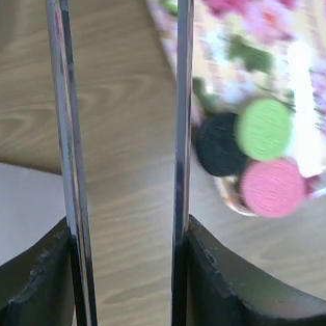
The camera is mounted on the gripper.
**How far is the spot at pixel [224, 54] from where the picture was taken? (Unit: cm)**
29.7

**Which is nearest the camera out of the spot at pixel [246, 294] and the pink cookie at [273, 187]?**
spot at pixel [246, 294]

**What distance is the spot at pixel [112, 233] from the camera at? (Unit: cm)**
32.6

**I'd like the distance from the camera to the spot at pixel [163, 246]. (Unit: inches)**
13.0

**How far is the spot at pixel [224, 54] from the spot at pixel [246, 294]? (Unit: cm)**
24.3

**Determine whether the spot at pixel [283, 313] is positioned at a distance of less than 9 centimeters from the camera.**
yes

